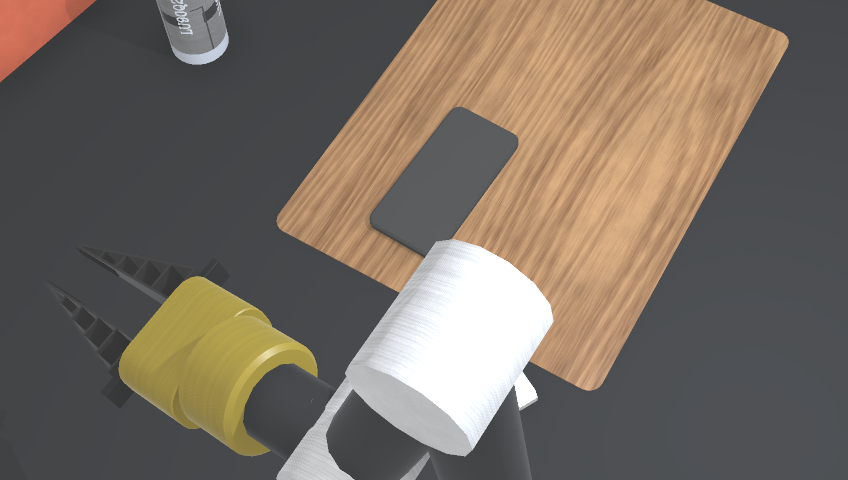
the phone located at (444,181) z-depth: 99.8 centimeters
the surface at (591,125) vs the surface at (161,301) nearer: The surface at (161,301)
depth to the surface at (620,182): 100.5 centimeters
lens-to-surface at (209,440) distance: 90.1 centimeters
